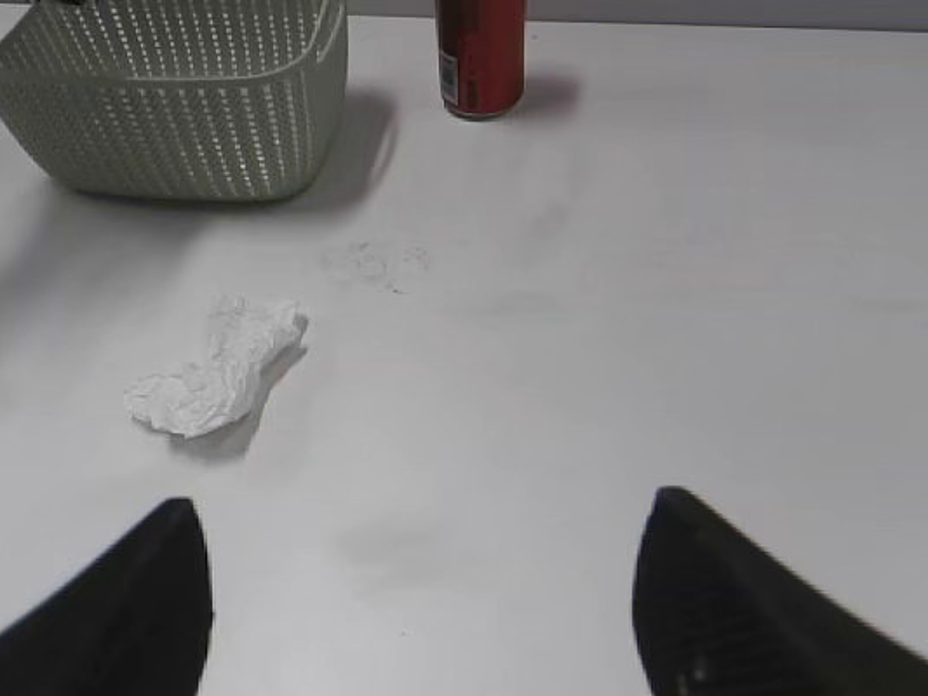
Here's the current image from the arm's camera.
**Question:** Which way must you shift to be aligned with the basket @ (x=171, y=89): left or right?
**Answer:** Left.

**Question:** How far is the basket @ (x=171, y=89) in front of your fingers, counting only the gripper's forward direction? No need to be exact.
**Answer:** About 37 cm.

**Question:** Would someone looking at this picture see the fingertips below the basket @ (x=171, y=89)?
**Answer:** Yes.

